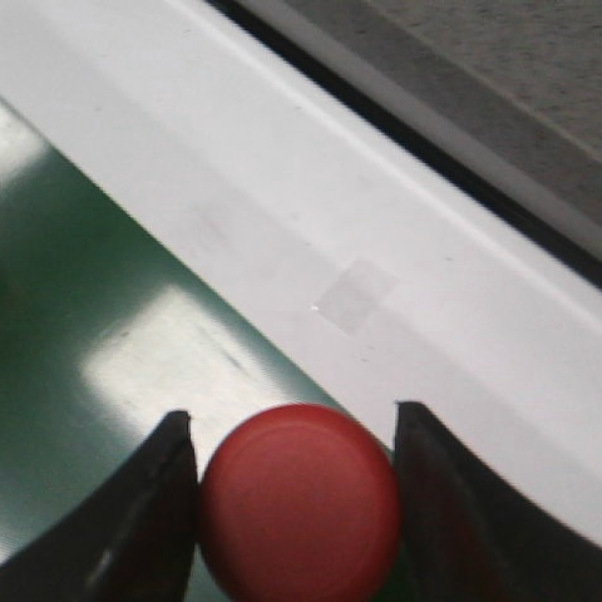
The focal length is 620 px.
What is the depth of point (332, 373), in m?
0.344
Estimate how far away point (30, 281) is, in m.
0.297
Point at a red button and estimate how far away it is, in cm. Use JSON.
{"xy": [300, 519], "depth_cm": 10.2}
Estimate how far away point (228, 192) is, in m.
0.393
